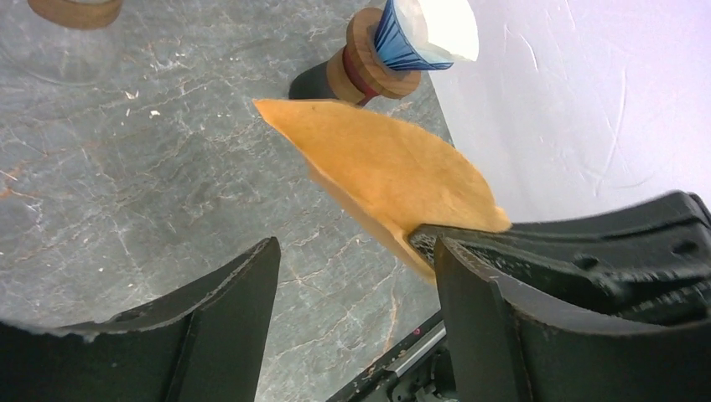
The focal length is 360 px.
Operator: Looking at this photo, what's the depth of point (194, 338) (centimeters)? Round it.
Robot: About 7cm from the camera.
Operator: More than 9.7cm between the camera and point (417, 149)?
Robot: Yes
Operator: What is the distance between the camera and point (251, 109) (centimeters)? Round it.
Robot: Its depth is about 43cm.
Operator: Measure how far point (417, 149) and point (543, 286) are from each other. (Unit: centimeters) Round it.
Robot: It's about 9cm.
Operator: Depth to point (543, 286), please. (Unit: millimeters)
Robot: Maybe 165mm.
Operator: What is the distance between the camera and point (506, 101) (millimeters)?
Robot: Close to 651mm.
